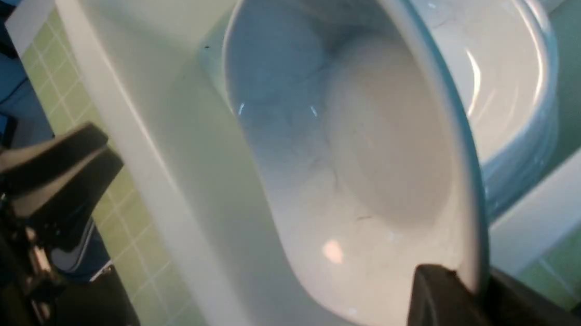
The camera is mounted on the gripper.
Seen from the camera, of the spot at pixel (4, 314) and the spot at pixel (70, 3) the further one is the spot at pixel (70, 3).
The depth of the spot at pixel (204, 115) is forty centimetres.
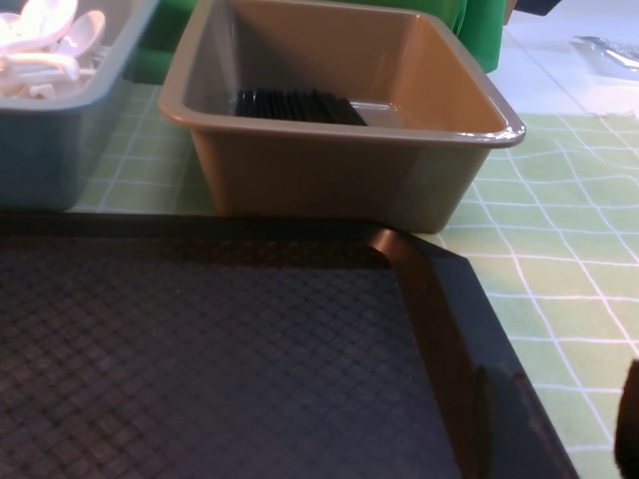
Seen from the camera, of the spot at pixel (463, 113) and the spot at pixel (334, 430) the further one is the spot at pixel (463, 113).
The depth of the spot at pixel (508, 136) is thirty-six centimetres.
